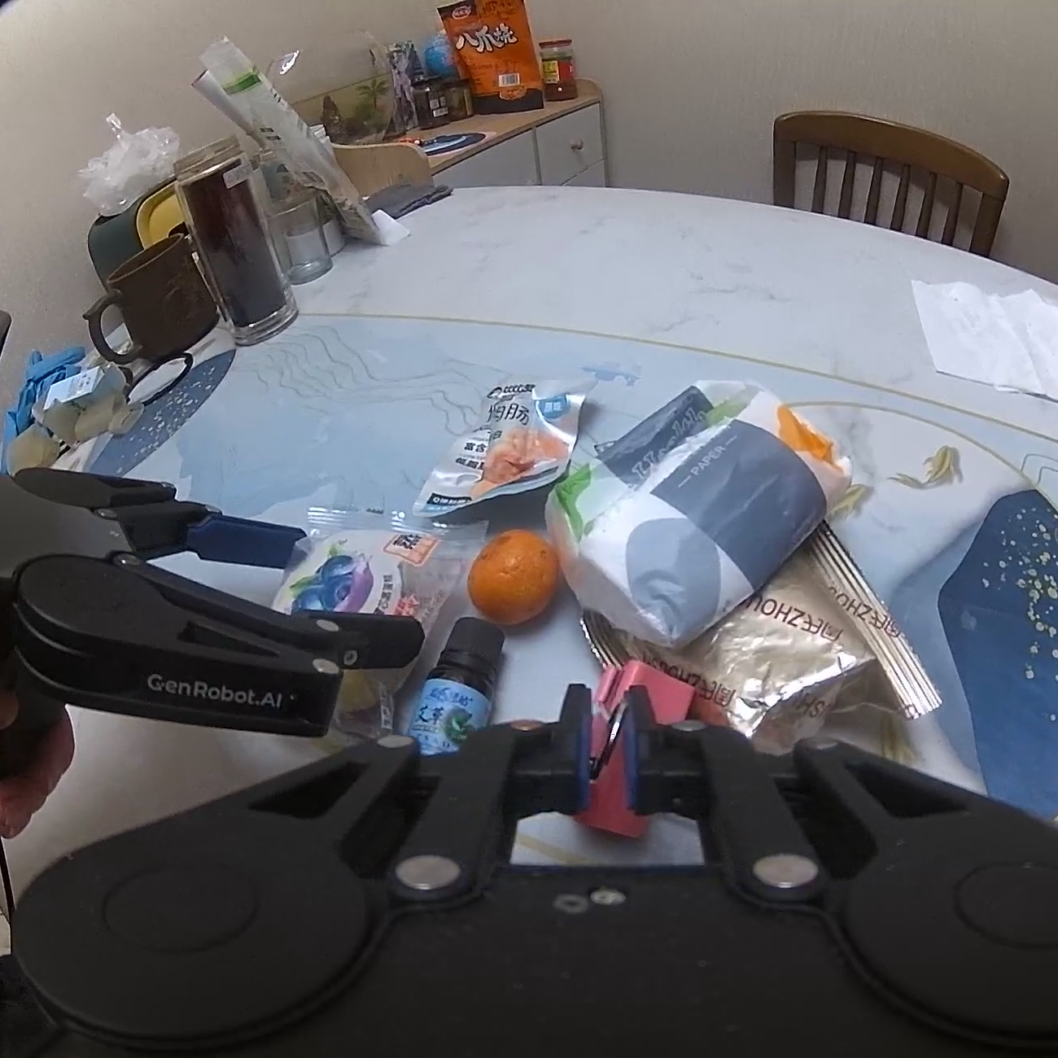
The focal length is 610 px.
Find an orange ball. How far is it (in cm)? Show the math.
Pixel: (516, 570)
Endpoints: (480, 611), (548, 543)
Span in the image = √((548 - 480)² + (611 - 543)²) = 96 px
Real span ≈ 3.6 cm
Depth = focal length × real span / span in the image = 610 × 3.6 / 96 = 22.9 cm
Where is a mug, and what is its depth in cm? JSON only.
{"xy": [159, 288], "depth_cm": 38.6}
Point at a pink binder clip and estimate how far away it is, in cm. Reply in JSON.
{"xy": [670, 696], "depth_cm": 17.7}
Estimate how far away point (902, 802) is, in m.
0.075
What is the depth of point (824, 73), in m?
0.785
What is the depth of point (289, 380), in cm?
37.2
